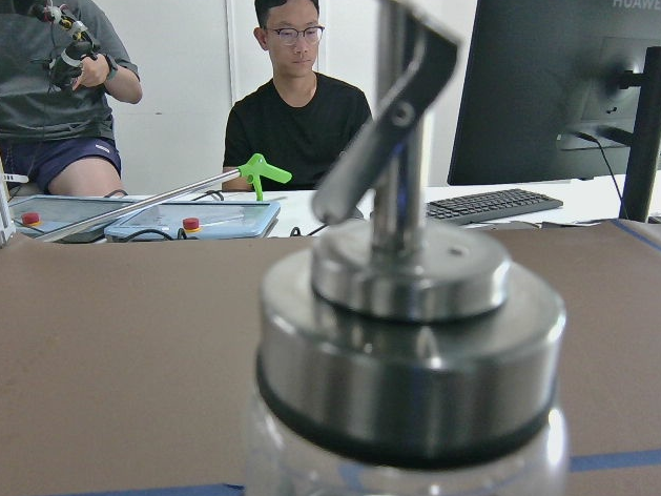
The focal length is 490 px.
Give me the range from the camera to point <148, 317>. 16.7 in
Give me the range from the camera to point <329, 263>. 8.7 in
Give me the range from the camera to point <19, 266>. 21.1 in
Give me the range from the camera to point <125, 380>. 13.3 in
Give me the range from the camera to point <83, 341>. 15.3 in
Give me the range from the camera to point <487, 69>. 26.6 in
